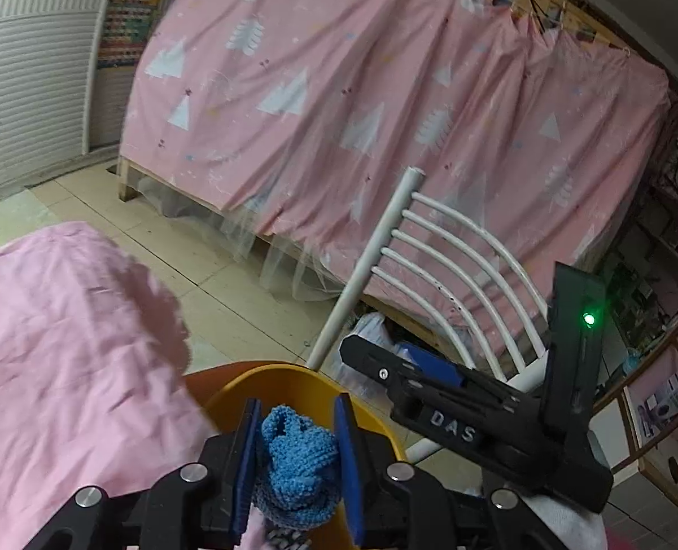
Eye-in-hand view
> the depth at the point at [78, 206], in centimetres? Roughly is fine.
140
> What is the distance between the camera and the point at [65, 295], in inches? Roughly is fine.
8
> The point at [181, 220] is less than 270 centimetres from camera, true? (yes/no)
yes
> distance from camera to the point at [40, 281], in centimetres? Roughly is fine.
19
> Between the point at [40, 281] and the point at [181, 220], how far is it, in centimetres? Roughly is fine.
153
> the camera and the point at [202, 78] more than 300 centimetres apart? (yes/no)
no
